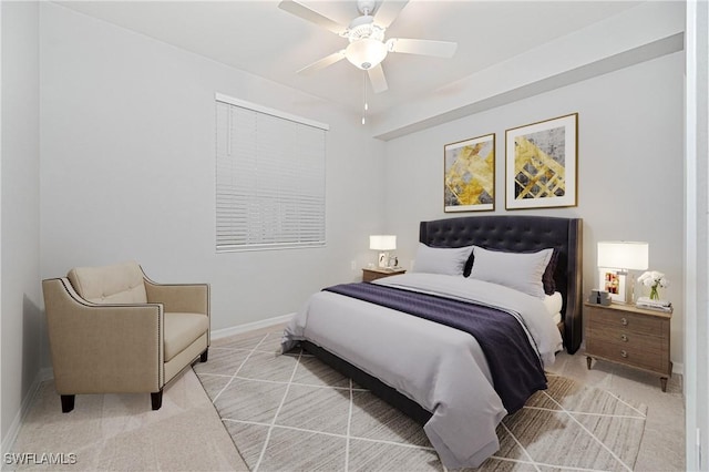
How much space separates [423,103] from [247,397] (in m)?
3.73

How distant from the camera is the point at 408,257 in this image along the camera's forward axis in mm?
4602

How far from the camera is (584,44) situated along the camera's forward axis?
2.70 meters

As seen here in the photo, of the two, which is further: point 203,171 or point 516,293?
point 203,171

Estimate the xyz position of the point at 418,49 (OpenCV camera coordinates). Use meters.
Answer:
(0.49, -1.44, 2.42)

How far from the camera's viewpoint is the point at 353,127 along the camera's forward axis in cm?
458

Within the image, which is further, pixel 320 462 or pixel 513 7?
pixel 513 7

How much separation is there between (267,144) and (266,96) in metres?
0.54

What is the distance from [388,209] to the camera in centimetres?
496

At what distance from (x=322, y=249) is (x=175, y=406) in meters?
2.48

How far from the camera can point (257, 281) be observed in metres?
3.61

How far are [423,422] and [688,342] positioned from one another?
1.20 metres

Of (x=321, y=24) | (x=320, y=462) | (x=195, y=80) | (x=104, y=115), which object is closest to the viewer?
(x=320, y=462)

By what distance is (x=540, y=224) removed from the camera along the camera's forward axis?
10.4ft

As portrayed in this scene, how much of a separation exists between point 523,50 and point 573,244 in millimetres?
1902

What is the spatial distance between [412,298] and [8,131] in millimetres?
2679

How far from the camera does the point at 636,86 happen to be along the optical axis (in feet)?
8.82

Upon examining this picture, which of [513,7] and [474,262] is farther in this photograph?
[474,262]

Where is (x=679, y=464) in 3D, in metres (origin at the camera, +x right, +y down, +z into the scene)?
(1.58, 1.11, 1.53)

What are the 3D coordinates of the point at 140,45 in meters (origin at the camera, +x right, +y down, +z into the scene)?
(-1.89, -1.68, 2.78)

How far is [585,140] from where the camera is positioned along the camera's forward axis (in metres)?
2.97

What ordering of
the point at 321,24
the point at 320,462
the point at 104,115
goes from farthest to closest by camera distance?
1. the point at 104,115
2. the point at 321,24
3. the point at 320,462

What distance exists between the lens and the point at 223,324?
3334mm
